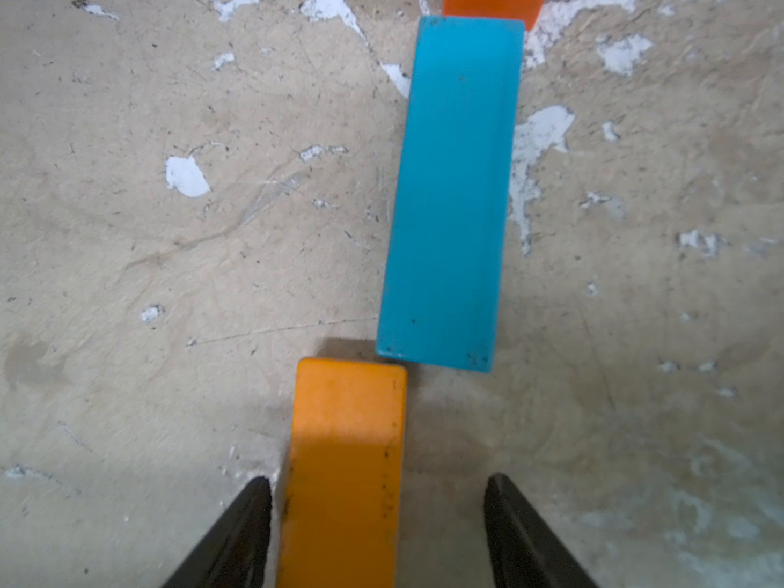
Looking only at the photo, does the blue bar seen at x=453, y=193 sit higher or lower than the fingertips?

higher

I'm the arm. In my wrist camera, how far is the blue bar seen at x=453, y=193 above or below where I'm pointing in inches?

up: 2.6 inches

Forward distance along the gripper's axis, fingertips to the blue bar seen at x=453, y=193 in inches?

around 1.3 inches

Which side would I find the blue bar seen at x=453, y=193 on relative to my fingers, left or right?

right

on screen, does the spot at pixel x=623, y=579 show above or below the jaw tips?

below

